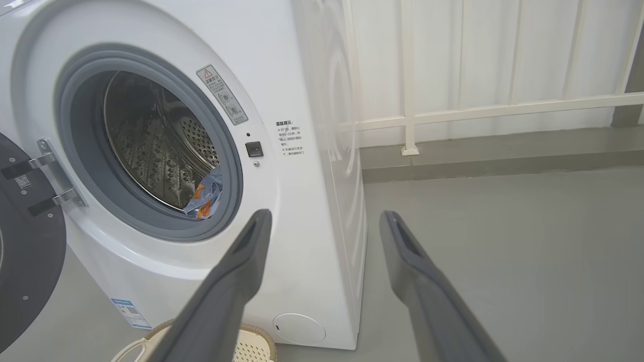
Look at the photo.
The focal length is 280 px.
farther from lens, the white railing at pixel <493, 110> or the spot at <242, 94> = the white railing at pixel <493, 110>
depth reading for the spot at <567, 41> = 1.028 metres
depth at the spot at <588, 205> = 0.848 metres
the spot at <9, 110> camera depth = 0.427 metres
lens-to-spot at <186, 61> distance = 0.355 metres
real distance the spot at <588, 205> to the white railing at pixel <493, 110> = 0.495 metres
